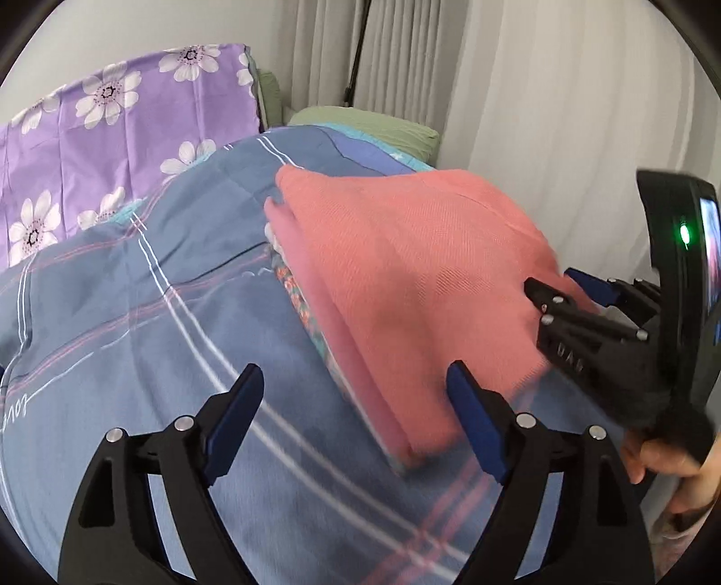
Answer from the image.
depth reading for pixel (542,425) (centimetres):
6.5
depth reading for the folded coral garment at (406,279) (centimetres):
14.5
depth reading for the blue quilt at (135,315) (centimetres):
22.4
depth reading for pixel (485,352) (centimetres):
12.8
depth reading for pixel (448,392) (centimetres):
11.1
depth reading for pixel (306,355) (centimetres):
18.0
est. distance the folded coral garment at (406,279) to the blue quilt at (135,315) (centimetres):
27.3
